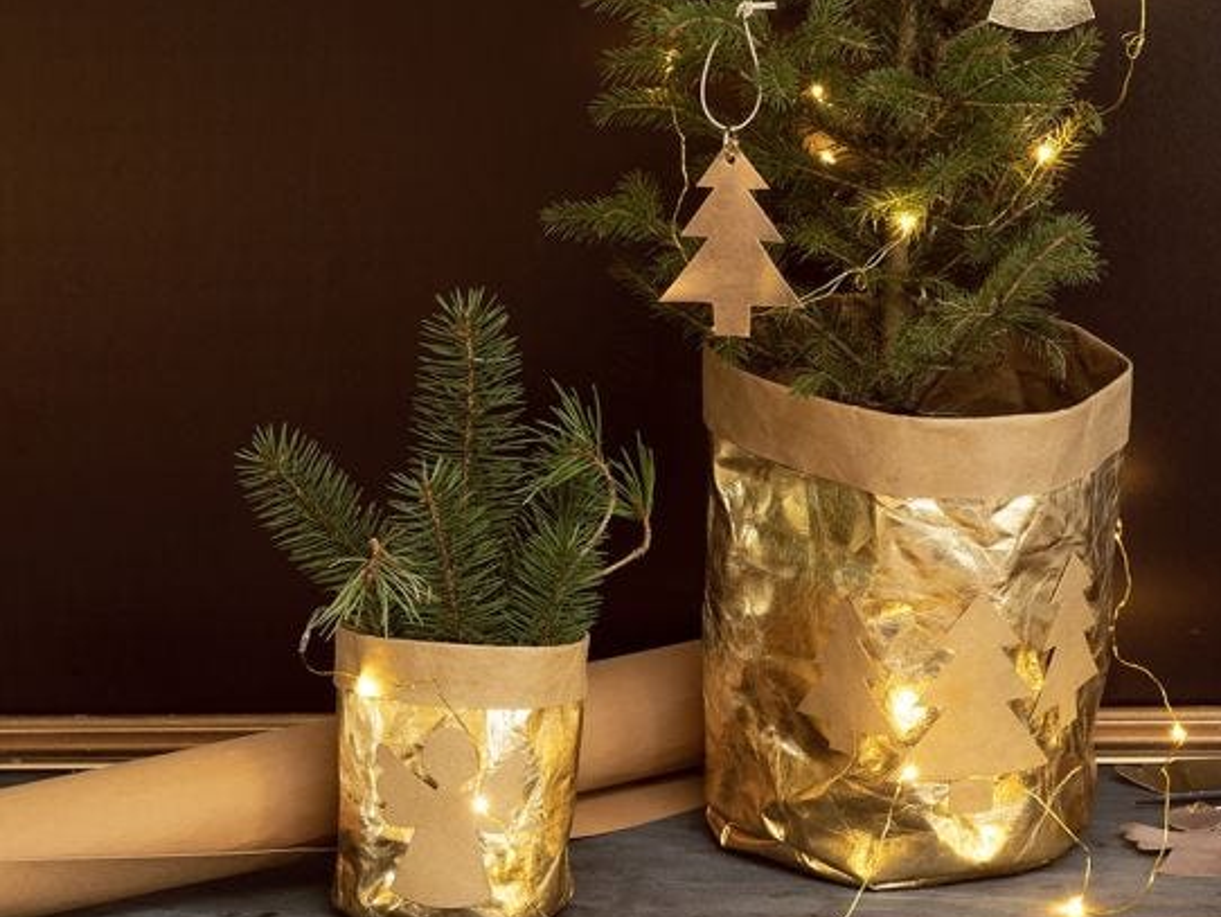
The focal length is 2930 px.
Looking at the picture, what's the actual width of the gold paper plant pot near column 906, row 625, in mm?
Something like 192 millimeters.
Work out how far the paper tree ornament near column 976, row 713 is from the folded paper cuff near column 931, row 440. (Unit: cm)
Roughly 13.1 centimeters.
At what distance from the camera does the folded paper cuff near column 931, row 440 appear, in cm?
The folded paper cuff near column 931, row 440 sits about 136.4 centimeters away.
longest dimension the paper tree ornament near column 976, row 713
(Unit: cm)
Around 10.1 centimeters long.
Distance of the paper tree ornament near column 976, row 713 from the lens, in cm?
It's roughly 137.4 centimeters from the lens.
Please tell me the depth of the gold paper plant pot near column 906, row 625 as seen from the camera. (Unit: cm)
About 137.2 centimeters.
